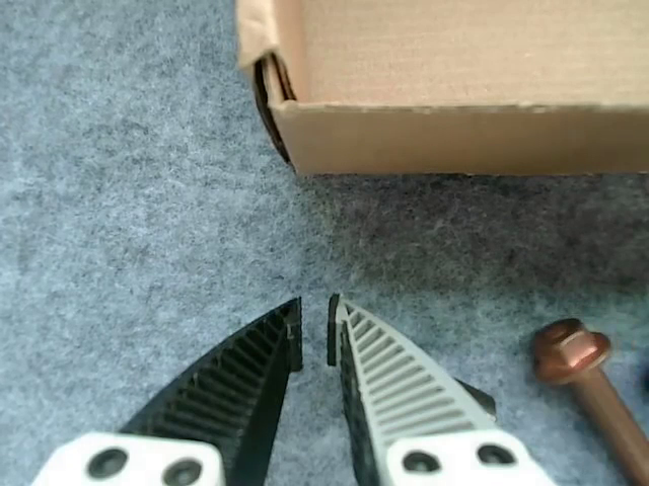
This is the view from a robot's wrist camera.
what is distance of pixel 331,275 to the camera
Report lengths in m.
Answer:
I'd estimate 0.125 m.
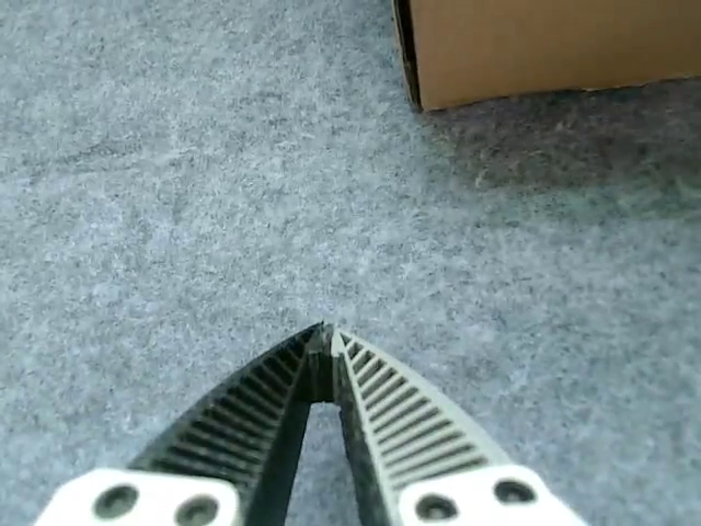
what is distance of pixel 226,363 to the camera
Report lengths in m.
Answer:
I'd estimate 0.142 m.
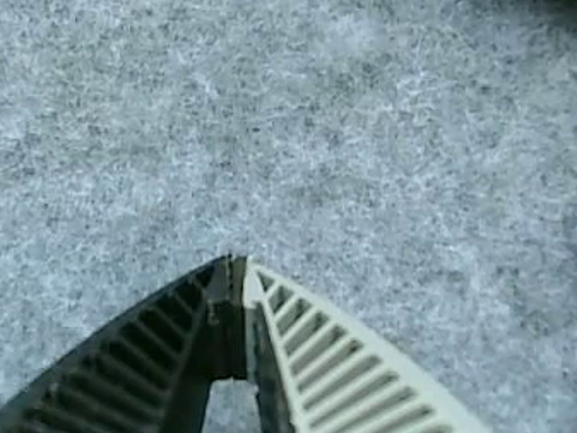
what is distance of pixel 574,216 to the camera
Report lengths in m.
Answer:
I'd estimate 0.131 m.
